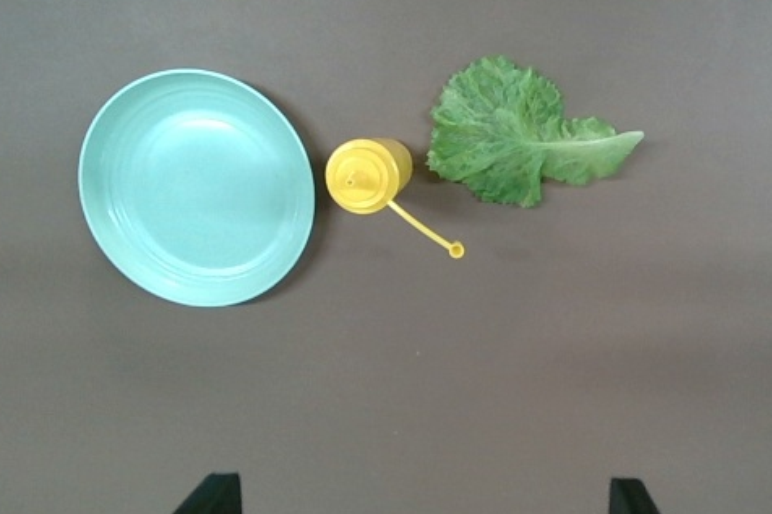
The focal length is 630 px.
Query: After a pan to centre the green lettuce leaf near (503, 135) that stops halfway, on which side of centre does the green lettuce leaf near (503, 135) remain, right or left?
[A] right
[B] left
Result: A
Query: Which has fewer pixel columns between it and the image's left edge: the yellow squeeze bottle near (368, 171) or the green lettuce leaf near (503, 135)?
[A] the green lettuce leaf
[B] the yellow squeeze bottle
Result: B
